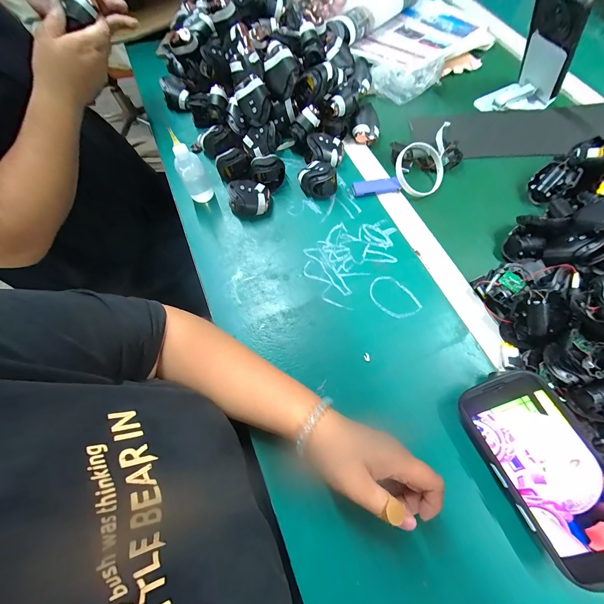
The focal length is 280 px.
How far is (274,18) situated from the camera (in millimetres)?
516

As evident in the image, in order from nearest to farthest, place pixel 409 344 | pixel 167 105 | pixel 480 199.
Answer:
pixel 409 344 → pixel 480 199 → pixel 167 105

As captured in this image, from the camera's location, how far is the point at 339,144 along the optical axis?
45.8 cm

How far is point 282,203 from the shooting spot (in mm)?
450

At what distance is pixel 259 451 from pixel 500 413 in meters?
0.260

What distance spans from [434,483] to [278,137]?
0.518 metres

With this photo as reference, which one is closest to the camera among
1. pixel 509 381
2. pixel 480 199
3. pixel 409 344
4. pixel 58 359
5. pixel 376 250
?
pixel 58 359

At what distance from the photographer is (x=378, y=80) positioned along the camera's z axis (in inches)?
20.83

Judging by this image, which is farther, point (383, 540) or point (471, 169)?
point (471, 169)

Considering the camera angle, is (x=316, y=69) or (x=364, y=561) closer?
(x=364, y=561)

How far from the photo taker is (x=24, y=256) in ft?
1.378

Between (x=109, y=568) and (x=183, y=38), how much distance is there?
2.315 ft

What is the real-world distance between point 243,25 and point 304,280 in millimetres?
444

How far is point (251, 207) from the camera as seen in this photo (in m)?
0.421

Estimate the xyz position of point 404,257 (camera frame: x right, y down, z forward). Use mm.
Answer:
(149, -65, 399)

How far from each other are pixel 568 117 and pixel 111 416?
32.74 inches

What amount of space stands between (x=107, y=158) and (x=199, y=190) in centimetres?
21.0

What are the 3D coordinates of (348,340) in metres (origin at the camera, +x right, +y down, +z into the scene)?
(0.060, 0.050, 0.353)

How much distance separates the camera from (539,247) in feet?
1.262

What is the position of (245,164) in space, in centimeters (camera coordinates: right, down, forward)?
(-9.1, -22.2, 44.2)

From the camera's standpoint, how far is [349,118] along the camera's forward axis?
0.465m

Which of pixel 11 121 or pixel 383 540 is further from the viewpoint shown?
pixel 11 121

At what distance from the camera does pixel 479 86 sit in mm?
546
